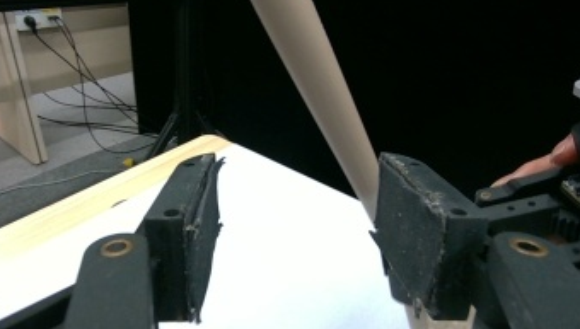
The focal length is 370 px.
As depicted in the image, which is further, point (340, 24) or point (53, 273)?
point (340, 24)

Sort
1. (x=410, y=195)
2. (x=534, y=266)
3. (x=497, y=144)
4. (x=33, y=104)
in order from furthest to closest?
1. (x=33, y=104)
2. (x=497, y=144)
3. (x=410, y=195)
4. (x=534, y=266)

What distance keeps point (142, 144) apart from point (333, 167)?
976 millimetres

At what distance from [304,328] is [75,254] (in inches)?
10.62

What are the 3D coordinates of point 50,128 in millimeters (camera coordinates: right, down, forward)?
(-1271, -190, 1875)

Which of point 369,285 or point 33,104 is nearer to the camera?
point 369,285

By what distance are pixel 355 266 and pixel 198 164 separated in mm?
397

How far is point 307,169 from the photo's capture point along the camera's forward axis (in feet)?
4.735

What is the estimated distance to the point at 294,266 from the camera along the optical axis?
17.43 inches

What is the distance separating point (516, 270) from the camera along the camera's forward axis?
6.3 cm

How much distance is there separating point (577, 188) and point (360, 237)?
331 mm

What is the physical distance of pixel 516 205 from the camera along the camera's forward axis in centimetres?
19.9

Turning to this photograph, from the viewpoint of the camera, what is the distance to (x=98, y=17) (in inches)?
58.61

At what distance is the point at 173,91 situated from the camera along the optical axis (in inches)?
60.90

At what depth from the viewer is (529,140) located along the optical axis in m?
1.023

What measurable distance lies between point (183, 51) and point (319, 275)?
1198 millimetres

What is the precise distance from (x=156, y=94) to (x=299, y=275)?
4.304ft

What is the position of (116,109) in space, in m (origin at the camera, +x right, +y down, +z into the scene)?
(-0.937, -0.295, 1.939)

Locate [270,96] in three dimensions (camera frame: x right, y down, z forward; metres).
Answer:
(-0.076, -0.260, 1.402)

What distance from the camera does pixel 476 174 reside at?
112.7 centimetres

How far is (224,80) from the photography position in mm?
1495

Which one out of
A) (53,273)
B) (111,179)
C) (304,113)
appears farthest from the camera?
(304,113)
